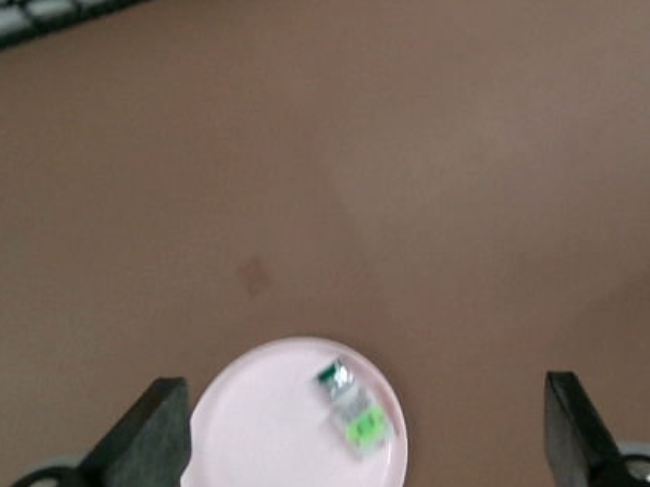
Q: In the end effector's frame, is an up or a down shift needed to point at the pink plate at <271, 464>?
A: Down
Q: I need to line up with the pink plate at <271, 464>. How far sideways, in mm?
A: 107 mm to the left
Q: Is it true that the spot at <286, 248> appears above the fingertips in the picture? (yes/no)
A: Yes
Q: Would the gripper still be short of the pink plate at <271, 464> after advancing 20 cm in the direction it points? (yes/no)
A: Yes
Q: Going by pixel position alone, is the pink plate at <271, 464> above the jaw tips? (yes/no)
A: No
